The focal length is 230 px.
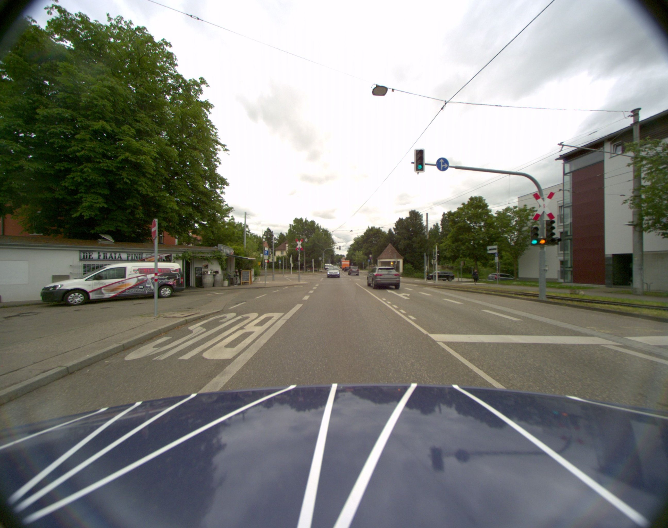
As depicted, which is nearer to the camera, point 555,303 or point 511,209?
point 555,303

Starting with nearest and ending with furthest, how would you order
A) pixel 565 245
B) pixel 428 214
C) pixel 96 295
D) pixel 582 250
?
1. pixel 96 295
2. pixel 582 250
3. pixel 565 245
4. pixel 428 214

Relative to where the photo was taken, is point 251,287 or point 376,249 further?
point 376,249

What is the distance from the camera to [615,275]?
16.9 meters

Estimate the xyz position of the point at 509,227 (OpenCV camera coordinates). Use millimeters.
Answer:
(17980, -4080, 24245)

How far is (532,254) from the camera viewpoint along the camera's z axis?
25.4 m

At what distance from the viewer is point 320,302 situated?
1121cm

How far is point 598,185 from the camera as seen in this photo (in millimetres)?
17751

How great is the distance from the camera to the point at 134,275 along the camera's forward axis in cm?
1090

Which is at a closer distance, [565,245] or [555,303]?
[555,303]

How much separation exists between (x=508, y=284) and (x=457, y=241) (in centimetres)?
787

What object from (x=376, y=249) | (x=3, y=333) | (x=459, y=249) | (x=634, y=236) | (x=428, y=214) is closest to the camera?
(x=3, y=333)

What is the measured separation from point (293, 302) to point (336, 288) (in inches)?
304

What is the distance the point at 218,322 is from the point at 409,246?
136 feet

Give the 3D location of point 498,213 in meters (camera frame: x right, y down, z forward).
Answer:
(17.35, -5.68, 24.92)

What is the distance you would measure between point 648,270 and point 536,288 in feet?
19.5

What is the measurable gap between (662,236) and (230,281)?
2605 centimetres

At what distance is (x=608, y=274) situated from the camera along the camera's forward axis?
1711cm

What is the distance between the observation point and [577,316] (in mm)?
7690

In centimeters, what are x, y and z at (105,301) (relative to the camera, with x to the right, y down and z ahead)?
(-995, 151, 1015)

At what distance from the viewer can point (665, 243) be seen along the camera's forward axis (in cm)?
1436

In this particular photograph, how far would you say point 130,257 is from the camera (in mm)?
12968

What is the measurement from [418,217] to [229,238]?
3223 cm
